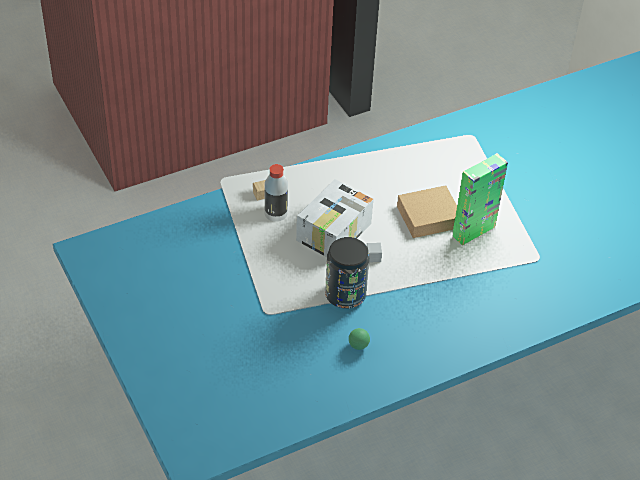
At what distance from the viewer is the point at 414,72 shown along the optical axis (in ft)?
13.833

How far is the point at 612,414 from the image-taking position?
3.297 metres

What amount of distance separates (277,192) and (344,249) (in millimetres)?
246

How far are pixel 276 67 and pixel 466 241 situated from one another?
124.1cm

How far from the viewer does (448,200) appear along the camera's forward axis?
2749 mm

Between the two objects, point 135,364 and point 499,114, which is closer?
point 135,364

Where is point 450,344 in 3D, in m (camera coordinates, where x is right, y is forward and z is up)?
(0.260, 2.528, -0.208)

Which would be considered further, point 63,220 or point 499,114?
point 63,220

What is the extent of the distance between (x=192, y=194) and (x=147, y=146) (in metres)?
0.199

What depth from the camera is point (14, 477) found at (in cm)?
310.8

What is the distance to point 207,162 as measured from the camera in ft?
12.759

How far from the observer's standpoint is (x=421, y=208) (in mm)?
2730

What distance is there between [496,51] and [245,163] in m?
1.010

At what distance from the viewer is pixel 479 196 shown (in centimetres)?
262.2

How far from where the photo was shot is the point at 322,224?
2.630 m

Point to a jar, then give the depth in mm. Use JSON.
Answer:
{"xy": [347, 272], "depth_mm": 2493}

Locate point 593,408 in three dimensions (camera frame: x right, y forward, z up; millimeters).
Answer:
(712, 3308, -439)

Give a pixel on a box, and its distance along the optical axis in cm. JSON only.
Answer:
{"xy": [479, 198], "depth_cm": 262.7}

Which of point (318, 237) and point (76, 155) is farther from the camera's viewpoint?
point (76, 155)
